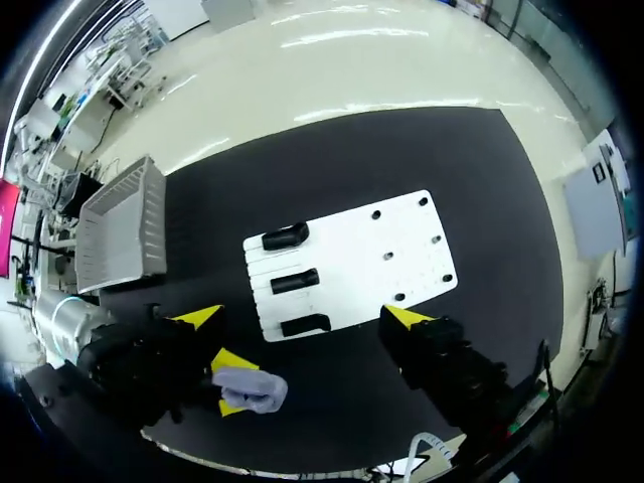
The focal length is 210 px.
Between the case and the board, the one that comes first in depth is the case.
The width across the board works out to 15.9 cm.
